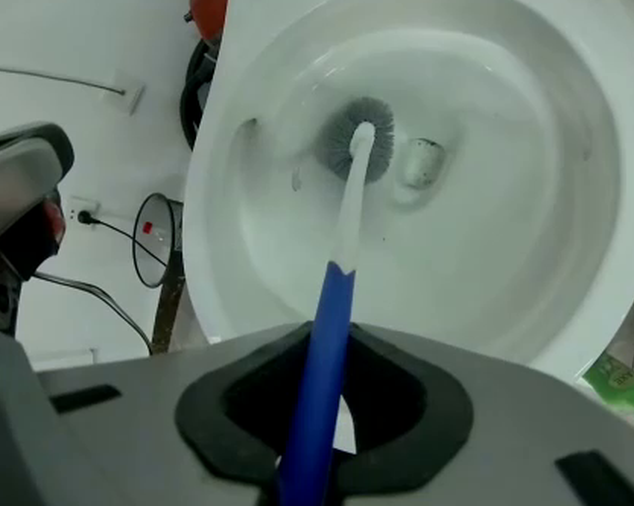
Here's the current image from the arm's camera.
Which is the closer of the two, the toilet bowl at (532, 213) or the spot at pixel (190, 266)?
The toilet bowl at (532, 213)

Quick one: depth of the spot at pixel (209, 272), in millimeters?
203 millimeters

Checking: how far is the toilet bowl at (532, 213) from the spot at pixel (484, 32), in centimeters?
17.5 centimeters

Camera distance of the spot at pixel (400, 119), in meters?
0.284 meters

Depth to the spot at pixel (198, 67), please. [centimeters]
49.9 centimeters

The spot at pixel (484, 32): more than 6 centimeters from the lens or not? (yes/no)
Yes

